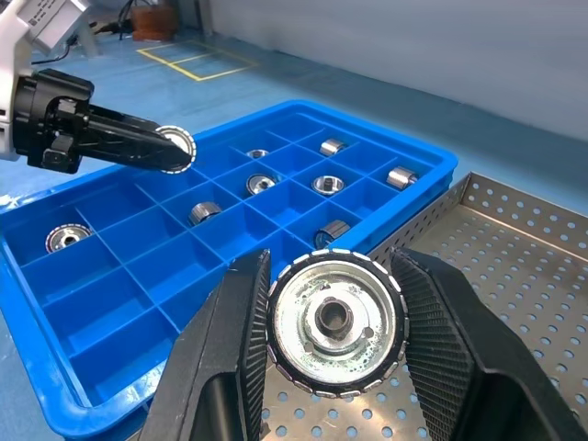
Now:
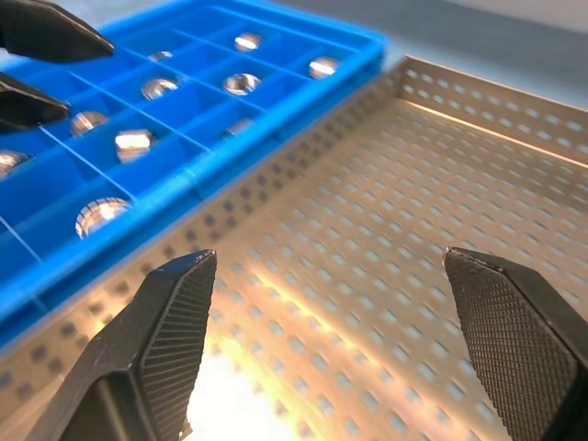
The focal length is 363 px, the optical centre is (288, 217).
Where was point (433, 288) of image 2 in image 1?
hidden
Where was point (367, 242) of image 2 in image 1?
hidden
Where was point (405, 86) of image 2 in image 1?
[469, 196]
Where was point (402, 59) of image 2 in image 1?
[468, 174]
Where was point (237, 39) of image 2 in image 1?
[323, 145]
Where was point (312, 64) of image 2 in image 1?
[391, 173]
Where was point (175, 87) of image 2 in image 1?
[273, 184]
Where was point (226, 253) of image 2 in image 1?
hidden
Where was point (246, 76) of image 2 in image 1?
[333, 179]
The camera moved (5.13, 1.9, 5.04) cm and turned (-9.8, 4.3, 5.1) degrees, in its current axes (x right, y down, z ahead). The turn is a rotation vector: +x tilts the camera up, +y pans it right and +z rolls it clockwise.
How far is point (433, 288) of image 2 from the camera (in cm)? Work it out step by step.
In image 1: hidden, so can't triangulate
Estimated depth ~ 22.6 cm
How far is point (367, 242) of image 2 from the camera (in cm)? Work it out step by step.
In image 1: hidden, so can't triangulate
Estimated depth ~ 25.0 cm
